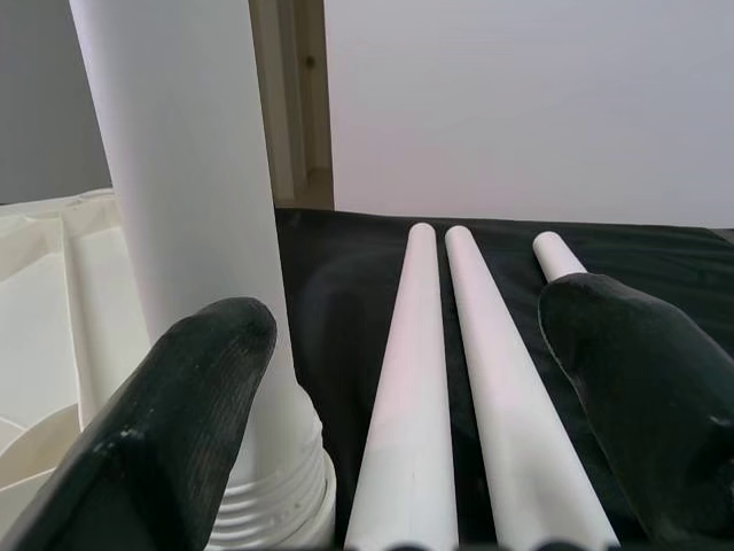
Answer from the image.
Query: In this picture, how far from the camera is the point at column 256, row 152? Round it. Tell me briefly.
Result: Around 11 cm.
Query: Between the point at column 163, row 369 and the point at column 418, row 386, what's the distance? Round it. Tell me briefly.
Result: Estimated: 14 cm.
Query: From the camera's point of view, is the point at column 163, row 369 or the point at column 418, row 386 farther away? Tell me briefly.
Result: Farther: the point at column 418, row 386
